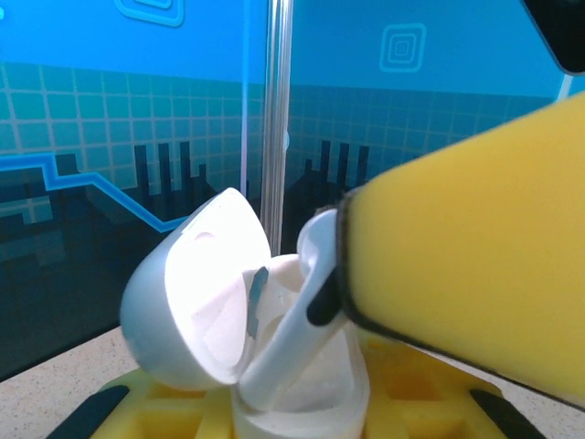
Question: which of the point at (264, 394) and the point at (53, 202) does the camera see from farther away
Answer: the point at (53, 202)

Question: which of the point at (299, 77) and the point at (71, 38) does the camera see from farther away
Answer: the point at (299, 77)

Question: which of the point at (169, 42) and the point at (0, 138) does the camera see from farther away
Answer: the point at (169, 42)

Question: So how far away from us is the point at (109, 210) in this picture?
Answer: 549 millimeters

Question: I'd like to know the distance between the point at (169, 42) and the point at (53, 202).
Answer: 302 millimeters

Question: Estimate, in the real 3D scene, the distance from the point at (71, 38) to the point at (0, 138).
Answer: 155 millimeters

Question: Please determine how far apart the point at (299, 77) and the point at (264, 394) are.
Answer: 751 millimeters

